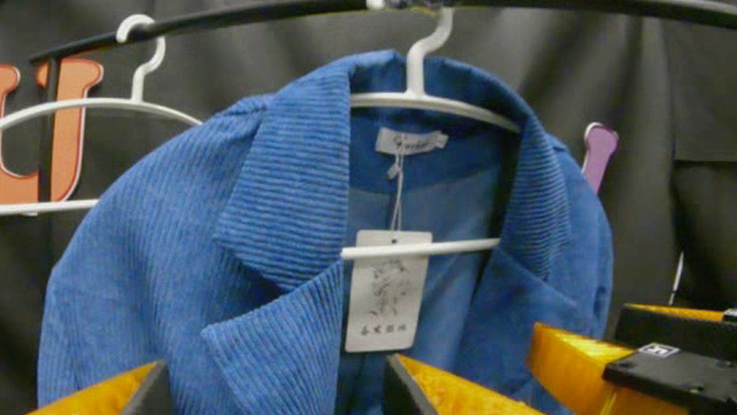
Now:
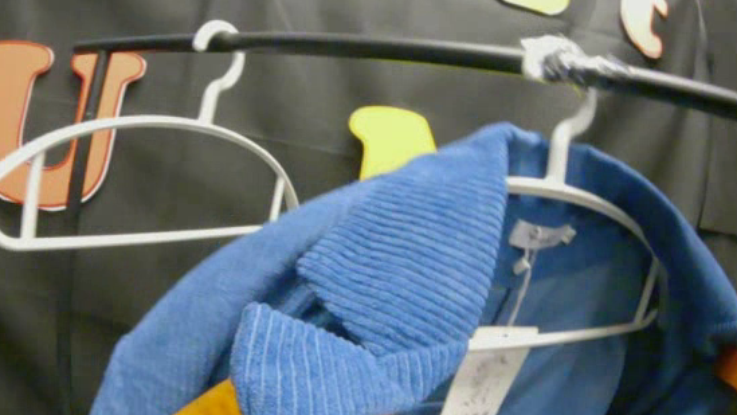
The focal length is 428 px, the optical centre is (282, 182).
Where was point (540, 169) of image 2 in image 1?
[400, 84]
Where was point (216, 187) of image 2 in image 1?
hidden
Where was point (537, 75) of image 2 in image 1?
[380, 5]
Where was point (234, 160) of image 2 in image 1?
hidden
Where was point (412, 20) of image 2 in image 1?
out of view
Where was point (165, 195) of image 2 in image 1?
hidden
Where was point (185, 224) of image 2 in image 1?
hidden
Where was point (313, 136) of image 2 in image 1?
hidden
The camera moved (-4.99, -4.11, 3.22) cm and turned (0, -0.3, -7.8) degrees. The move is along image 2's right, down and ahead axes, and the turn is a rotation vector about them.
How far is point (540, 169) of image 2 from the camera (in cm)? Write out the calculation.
In image 1: (400, 84)
Lens distortion: too large to triangulate
Estimated depth ≈ 18.2 cm
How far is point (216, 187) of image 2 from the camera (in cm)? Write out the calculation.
In image 1: hidden, so can't triangulate
Estimated depth ≈ 58.4 cm
